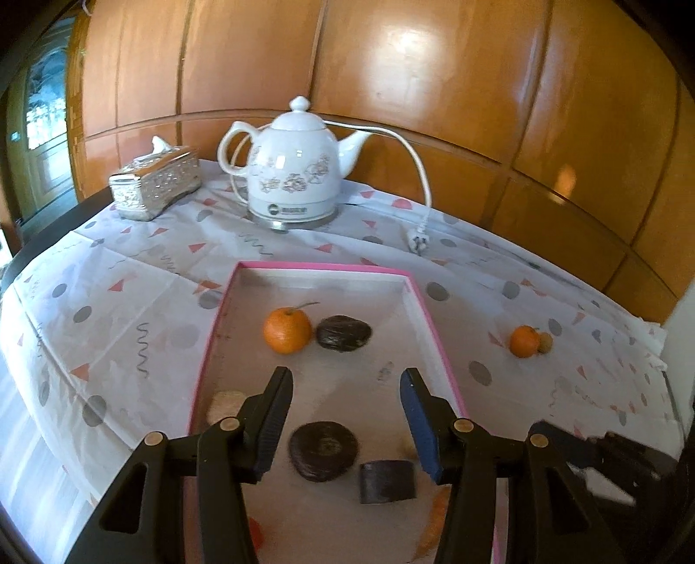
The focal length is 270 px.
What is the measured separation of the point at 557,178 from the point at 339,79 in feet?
1.434

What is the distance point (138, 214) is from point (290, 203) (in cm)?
29.3

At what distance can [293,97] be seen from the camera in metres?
0.393

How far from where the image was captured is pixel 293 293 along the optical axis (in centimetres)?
26.9

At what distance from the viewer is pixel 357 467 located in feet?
0.511

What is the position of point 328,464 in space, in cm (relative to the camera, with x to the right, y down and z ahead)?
(-1.0, 9.6, 13.6)

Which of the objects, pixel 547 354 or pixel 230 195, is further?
pixel 230 195

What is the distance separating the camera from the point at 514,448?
6.1cm

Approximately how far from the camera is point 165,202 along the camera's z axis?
15.08 inches

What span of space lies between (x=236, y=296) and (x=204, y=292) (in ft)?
0.146

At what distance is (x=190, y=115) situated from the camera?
45.0 centimetres

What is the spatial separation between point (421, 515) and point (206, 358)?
18.8 centimetres

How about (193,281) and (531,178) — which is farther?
(531,178)

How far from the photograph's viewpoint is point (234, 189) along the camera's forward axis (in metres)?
0.423

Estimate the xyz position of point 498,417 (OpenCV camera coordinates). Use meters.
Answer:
(0.139, 0.105, 0.197)

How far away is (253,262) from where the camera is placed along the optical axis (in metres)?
0.262

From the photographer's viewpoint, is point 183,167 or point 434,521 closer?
point 434,521

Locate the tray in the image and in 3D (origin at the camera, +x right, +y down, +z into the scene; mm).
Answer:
[391,311], at (47, 10, 272)
